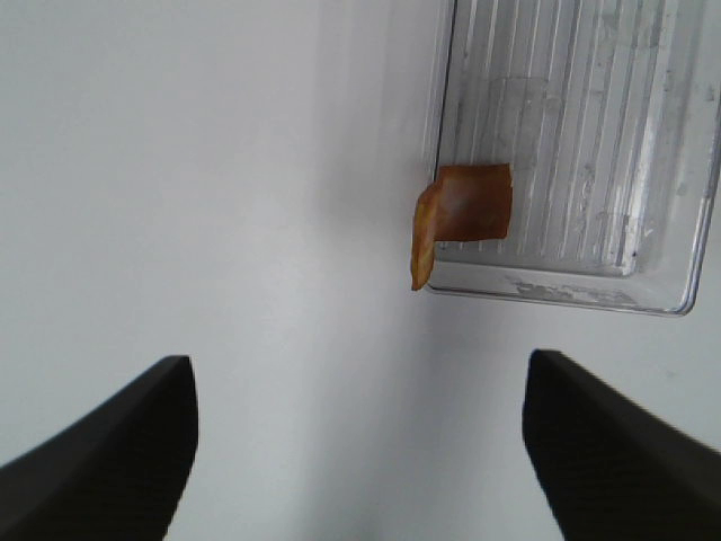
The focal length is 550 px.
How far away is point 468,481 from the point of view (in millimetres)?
340

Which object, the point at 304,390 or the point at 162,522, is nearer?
the point at 162,522

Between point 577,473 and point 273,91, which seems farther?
point 273,91

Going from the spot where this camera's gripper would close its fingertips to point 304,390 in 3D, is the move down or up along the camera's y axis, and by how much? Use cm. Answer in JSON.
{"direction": "down", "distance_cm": 5.5}

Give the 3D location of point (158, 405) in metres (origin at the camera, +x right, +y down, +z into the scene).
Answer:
(-0.035, 0.028, 0.098)

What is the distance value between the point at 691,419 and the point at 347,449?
0.205 meters

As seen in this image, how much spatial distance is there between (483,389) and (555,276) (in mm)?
79

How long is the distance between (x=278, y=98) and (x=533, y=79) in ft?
0.461

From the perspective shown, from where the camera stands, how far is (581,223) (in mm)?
316

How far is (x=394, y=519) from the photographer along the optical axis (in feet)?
1.130

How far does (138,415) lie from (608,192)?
289 mm

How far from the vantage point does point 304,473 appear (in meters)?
0.341

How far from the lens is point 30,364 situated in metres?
0.333

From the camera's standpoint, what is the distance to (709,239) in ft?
1.040

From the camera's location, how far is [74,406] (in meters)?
0.336

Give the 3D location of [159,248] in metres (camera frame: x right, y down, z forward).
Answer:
(-0.115, 0.002, 0.322)

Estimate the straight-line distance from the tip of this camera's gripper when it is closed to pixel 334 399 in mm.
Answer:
222

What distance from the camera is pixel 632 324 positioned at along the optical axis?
325 mm

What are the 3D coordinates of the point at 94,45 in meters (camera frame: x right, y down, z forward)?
(-0.145, -0.110, 0.307)

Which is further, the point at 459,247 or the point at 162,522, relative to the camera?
the point at 459,247

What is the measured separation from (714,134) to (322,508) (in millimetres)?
314

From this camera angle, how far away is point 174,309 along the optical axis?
327mm

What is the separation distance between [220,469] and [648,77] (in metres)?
0.334

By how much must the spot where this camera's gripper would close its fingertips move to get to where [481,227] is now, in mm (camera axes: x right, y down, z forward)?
(69, -42, 190)

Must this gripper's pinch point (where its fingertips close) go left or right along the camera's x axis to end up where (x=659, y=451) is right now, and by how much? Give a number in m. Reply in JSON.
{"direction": "right", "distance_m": 0.042}

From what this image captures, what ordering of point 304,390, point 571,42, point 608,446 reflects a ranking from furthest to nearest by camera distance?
point 304,390, point 571,42, point 608,446

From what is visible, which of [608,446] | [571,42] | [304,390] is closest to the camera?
[608,446]
